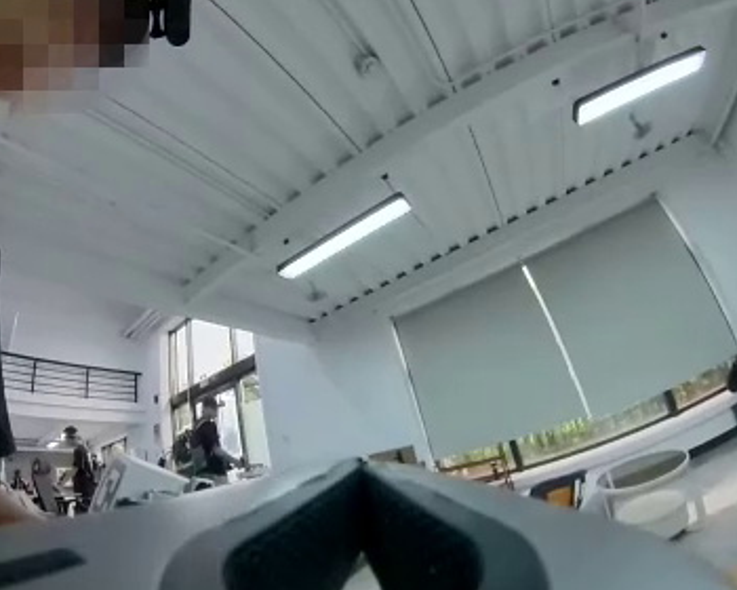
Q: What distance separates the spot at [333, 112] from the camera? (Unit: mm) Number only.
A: 1801
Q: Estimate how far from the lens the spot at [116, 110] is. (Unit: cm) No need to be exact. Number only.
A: 133
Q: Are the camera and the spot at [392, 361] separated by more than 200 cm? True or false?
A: True.
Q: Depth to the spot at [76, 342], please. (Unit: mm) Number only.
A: 6072
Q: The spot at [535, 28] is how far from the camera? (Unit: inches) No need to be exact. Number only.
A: 58
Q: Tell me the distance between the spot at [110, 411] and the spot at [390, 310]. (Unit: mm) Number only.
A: 7611
